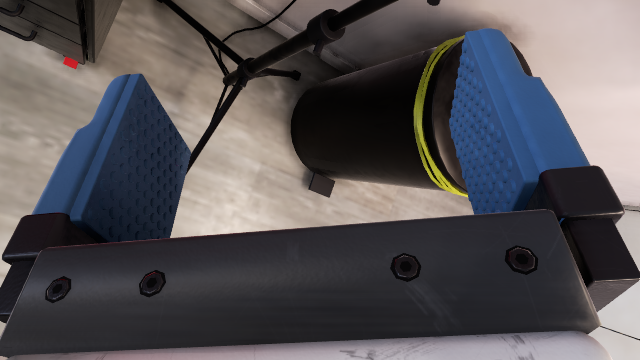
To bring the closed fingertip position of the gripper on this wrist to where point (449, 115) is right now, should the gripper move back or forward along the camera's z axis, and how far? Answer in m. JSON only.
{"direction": "forward", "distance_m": 0.589}

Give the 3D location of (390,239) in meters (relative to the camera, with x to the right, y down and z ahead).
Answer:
(0.012, 0.010, 0.066)

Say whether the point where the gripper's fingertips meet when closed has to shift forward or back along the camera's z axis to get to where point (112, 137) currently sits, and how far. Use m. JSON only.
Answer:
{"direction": "back", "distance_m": 0.026}

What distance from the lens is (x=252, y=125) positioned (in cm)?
115.6

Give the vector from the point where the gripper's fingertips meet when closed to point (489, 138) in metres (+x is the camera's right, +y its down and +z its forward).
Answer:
(0.046, 0.016, -0.033)

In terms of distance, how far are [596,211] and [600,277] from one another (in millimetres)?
12

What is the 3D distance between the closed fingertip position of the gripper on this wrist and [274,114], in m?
1.08

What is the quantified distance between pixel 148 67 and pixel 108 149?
40.42 inches

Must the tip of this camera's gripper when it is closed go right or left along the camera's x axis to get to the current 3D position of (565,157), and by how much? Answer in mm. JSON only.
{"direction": "right", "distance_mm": 53}

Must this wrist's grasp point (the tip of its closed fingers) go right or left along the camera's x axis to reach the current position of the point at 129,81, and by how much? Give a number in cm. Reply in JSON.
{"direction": "left", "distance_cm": 5.3}

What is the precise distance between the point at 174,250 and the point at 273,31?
1196 millimetres

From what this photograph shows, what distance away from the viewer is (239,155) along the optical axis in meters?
1.14

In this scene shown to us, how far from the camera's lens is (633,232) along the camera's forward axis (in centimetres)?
159.9

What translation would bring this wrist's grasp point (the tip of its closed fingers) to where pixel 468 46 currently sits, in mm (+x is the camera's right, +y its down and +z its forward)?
(45, -10, -22)

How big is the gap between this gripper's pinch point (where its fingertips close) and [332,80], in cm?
104.1

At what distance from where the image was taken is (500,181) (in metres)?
0.09

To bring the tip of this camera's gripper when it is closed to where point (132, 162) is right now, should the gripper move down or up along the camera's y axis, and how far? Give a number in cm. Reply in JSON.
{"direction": "down", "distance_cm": 2.1}

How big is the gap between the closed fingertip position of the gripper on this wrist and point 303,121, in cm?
102.7

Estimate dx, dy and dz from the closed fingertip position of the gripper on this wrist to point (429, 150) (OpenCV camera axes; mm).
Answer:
(210, -29, 607)

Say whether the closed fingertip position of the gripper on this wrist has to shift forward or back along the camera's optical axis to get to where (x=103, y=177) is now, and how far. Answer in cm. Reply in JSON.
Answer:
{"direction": "back", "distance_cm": 3.2}
